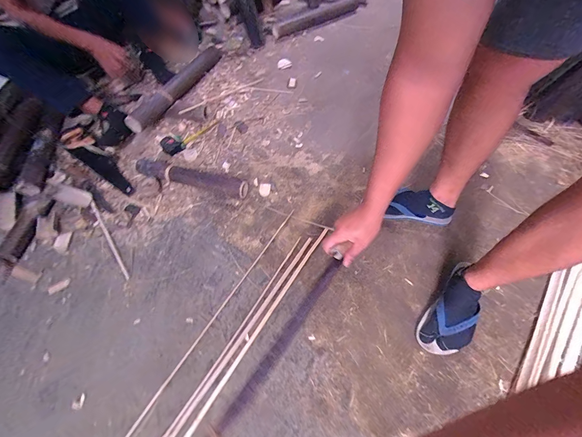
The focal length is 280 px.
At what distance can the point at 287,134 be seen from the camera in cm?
112.5

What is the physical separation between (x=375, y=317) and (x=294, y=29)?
1.494 m

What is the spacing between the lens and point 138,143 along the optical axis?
3.675 feet

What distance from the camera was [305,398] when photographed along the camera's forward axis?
69.0 centimetres

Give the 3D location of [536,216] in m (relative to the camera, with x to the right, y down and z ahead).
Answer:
(0.471, -0.004, 0.535)

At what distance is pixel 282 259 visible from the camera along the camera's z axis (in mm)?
877

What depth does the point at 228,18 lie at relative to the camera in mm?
1512

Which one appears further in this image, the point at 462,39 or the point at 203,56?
the point at 203,56

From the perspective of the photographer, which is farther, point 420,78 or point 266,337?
point 266,337

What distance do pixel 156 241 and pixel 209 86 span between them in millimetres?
792

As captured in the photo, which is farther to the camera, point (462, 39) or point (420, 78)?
point (420, 78)

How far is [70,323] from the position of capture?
0.801m

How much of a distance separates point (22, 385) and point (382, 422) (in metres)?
0.908

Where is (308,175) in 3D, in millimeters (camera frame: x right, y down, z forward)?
(64, -158, 1022)

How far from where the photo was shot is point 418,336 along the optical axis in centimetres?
73.0

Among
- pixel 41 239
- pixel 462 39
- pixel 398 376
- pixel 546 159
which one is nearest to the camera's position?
pixel 462 39

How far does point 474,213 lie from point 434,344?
17.69 inches

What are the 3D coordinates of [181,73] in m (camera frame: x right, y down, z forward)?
(-0.519, -0.686, 1.315)

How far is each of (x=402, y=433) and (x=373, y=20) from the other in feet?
5.892

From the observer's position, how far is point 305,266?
848 mm

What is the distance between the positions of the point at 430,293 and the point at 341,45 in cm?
129.2

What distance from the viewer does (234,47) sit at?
1462 millimetres

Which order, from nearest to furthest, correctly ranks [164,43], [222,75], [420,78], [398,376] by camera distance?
[420,78] < [398,376] < [222,75] < [164,43]
